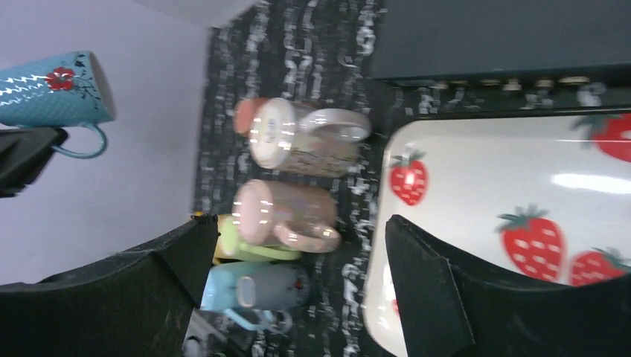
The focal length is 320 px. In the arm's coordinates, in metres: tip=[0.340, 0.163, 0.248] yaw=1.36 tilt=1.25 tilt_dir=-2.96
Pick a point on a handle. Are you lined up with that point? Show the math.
Handle: at (325, 118)
Going straight down, the gripper lands at: (493, 230)
Offset right in the image ≈ -0.124 m
Offset up in the image ≈ 0.124 m
Image right, in the arm's axes = (cos(yaw), sin(yaw)) = (cos(1.36), sin(1.36)) = (0.209, 0.978)
Image up, in the arm's axes = (-sin(yaw), cos(yaw)) = (-0.978, 0.209)
Move = offset right · image right + offset up · image up = -0.124 · (0.209, 0.978) + 0.124 · (-0.978, 0.209) = (-0.147, -0.095) m
Goal = tip + move = (0.340, 0.163) + (-0.147, -0.095) = (0.193, 0.068) m
Length of the move = √((-0.147)² + (-0.095)²) = 0.175 m
Lined up (within 0.02 m)? 0.175 ≥ 0.02, so no
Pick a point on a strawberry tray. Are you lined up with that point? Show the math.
Strawberry tray: at (511, 185)
Going straight down, the gripper lands at: (493, 230)
Offset right in the image ≈ 0.020 m
Offset up in the image ≈ 0.040 m
Image right, in the arm's axes = (cos(yaw), sin(yaw)) = (cos(1.36), sin(1.36)) = (0.209, 0.978)
Image up, in the arm's axes = (-sin(yaw), cos(yaw)) = (-0.978, 0.209)
Move = offset right · image right + offset up · image up = 0.020 · (0.209, 0.978) + 0.040 · (-0.978, 0.209) = (-0.035, 0.028) m
Goal = tip + move = (0.340, 0.163) + (-0.035, 0.028) = (0.305, 0.191) m
Length of the move = √((-0.035)² + 0.028²) = 0.045 m
Lined up (within 0.02 m)? 0.045 ≥ 0.02, so no
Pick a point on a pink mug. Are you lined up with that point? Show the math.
Pink mug: at (283, 212)
Going straight down, the gripper lands at: (493, 230)
Offset right in the image ≈ -0.203 m
Offset up in the image ≈ 0.029 m
Image right, in the arm's axes = (cos(yaw), sin(yaw)) = (cos(1.36), sin(1.36)) = (0.209, 0.978)
Image up, in the arm's axes = (-sin(yaw), cos(yaw)) = (-0.978, 0.209)
Move = offset right · image right + offset up · image up = -0.203 · (0.209, 0.978) + 0.029 · (-0.978, 0.209) = (-0.071, -0.192) m
Goal = tip + move = (0.340, 0.163) + (-0.071, -0.192) = (0.269, -0.029) m
Length of the move = √((-0.071)² + (-0.192)²) = 0.205 m
Lined up (within 0.02 m)? 0.205 ≥ 0.02, so no
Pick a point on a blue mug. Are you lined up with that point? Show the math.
Blue mug: at (56, 96)
Going straight down, the gripper lands at: (493, 230)
Offset right in the image ≈ -0.293 m
Offset up in the image ≈ 0.144 m
Image right, in the arm's axes = (cos(yaw), sin(yaw)) = (cos(1.36), sin(1.36)) = (0.209, 0.978)
Image up, in the arm's axes = (-sin(yaw), cos(yaw)) = (-0.978, 0.209)
Move = offset right · image right + offset up · image up = -0.293 · (0.209, 0.978) + 0.144 · (-0.978, 0.209) = (-0.202, -0.256) m
Goal = tip + move = (0.340, 0.163) + (-0.202, -0.256) = (0.138, -0.093) m
Length of the move = √((-0.202)² + (-0.256)²) = 0.326 m
Lined up (within 0.02 m)? 0.326 ≥ 0.02, so no
